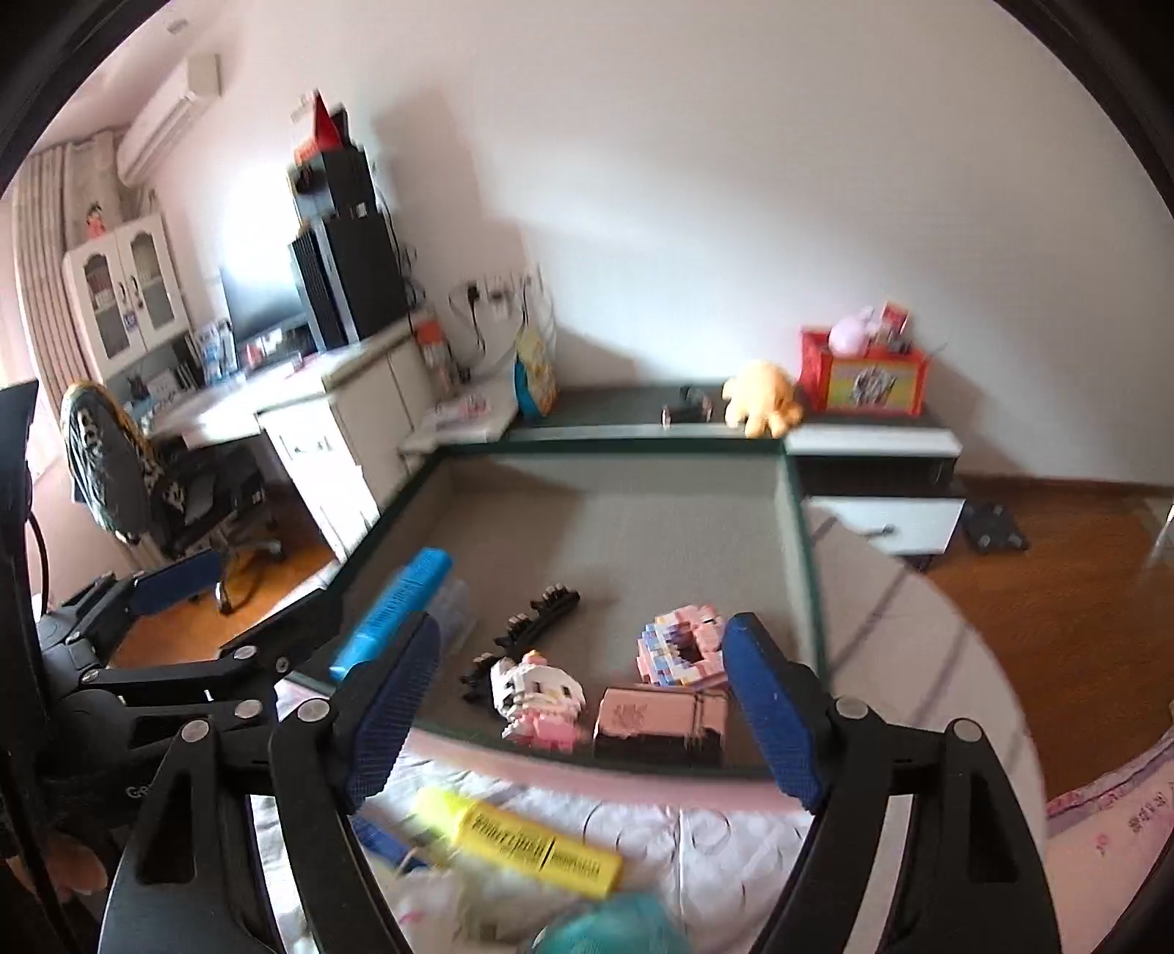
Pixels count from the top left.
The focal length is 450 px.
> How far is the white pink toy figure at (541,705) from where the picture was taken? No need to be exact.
Approximately 8 in.
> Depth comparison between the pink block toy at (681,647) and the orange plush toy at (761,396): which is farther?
The orange plush toy is deeper.
